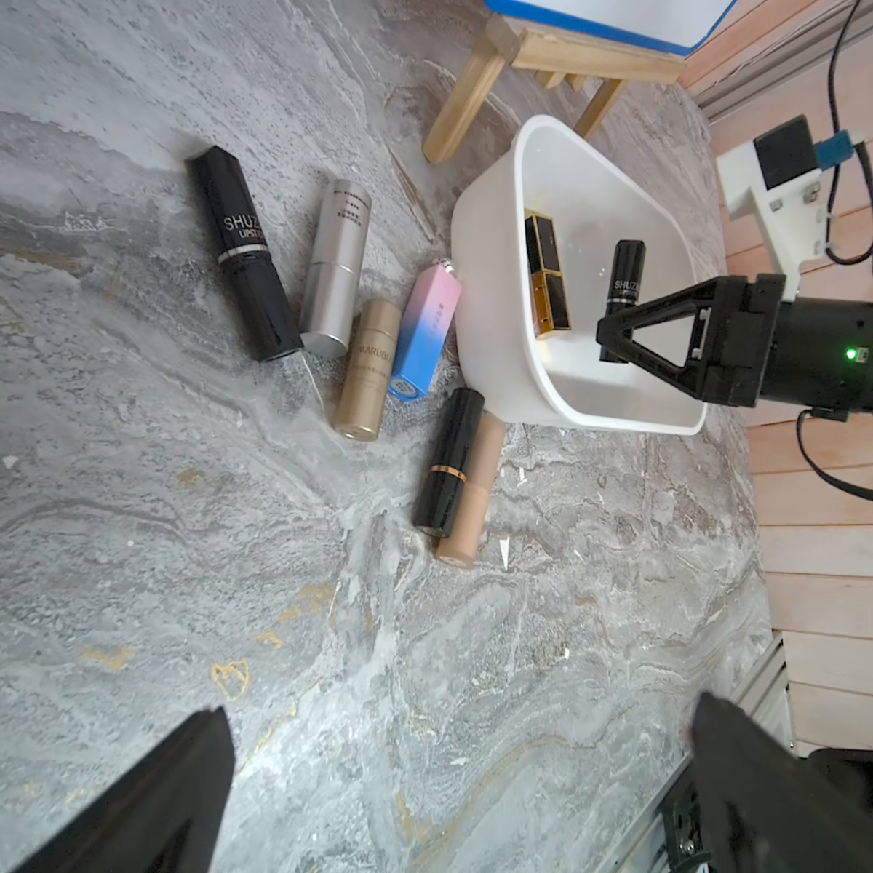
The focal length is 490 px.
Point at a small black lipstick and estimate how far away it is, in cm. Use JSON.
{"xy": [252, 277], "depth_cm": 19.2}
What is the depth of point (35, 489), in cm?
15.3
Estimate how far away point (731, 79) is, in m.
0.659
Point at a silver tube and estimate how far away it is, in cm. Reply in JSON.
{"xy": [344, 220], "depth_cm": 22.1}
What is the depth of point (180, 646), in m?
0.176
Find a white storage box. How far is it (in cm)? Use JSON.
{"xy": [596, 389], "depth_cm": 39.4}
